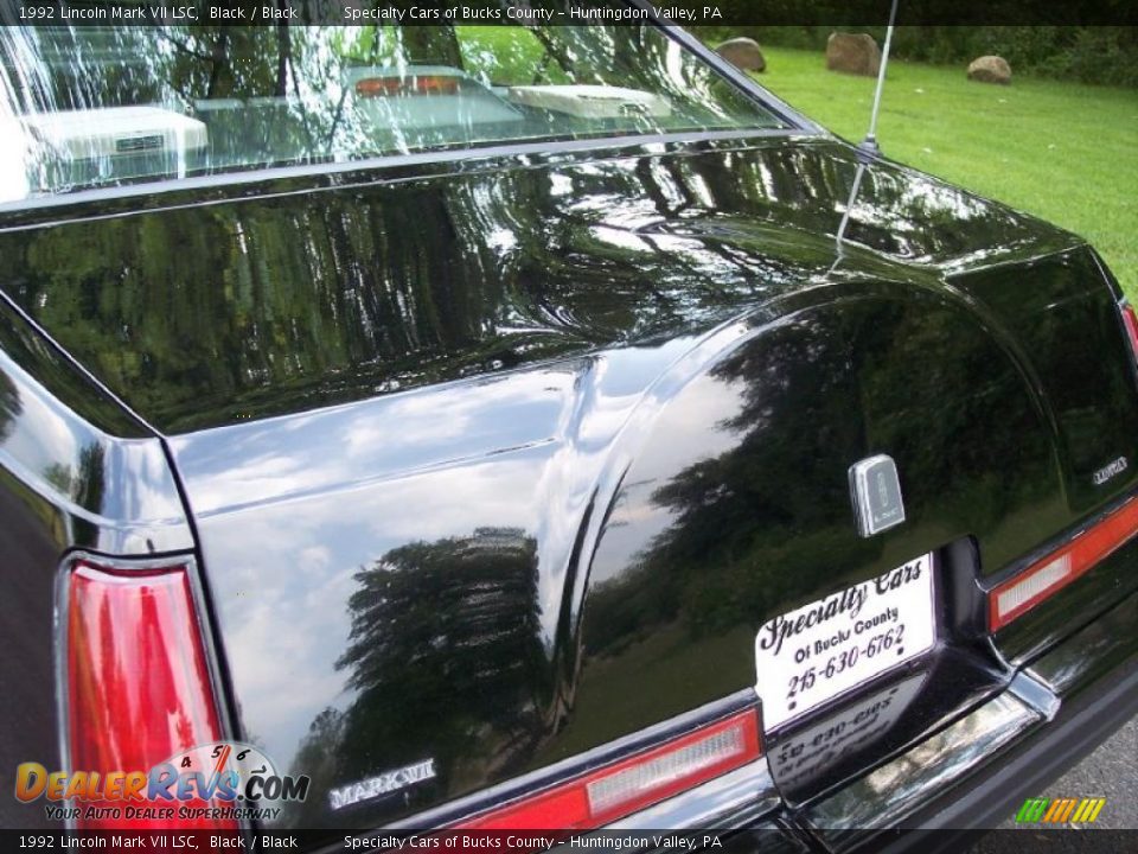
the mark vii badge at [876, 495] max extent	0.3 feet.
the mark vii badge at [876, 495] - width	0.2 feet.
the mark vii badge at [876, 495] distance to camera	6.7 feet.
